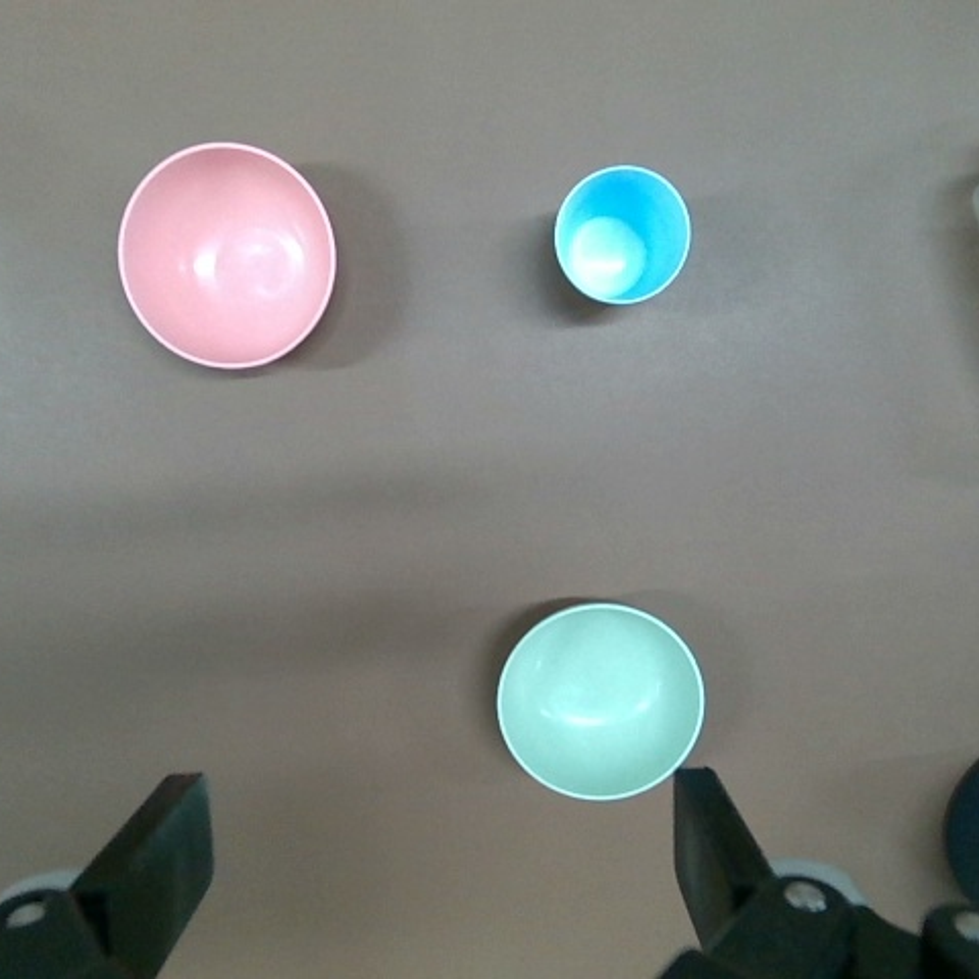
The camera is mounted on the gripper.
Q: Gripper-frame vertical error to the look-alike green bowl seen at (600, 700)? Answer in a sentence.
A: You'd move 13.5 centimetres down.
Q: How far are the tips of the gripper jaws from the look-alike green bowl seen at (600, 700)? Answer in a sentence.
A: The look-alike green bowl is 42.0 centimetres away.
